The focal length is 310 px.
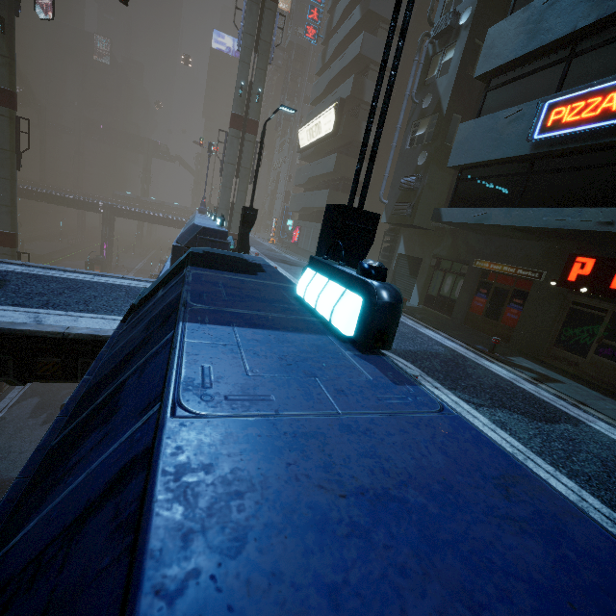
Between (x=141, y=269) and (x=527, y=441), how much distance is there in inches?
2750

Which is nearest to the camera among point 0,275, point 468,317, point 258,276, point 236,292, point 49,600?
point 49,600

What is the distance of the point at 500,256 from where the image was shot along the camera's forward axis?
12477 millimetres

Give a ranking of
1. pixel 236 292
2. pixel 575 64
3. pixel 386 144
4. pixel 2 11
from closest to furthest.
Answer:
pixel 236 292
pixel 575 64
pixel 2 11
pixel 386 144

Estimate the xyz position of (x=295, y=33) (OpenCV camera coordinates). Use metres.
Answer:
(-2.00, -42.38, 47.50)

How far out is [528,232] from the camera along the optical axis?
996cm

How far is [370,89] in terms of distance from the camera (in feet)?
84.5

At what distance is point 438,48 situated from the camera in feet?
49.7

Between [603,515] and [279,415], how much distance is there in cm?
530

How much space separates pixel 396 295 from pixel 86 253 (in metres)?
87.8

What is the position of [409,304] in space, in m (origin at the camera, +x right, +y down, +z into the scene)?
(5.46, -0.18, 16.56)

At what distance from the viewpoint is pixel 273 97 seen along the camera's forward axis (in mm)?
62219

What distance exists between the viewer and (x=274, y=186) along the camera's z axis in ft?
193

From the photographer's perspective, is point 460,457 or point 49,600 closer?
point 49,600

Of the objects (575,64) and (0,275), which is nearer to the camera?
(0,275)

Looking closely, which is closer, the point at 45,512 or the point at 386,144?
the point at 45,512

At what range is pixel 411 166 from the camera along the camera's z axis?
16031 millimetres

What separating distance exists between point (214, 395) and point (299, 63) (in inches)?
2603

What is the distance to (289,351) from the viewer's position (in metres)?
1.62

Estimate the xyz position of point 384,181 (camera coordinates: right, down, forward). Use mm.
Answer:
(4251, -7031, 17109)

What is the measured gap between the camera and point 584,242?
29.7 feet

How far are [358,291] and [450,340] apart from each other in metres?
10.5

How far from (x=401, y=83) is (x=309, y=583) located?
110 feet
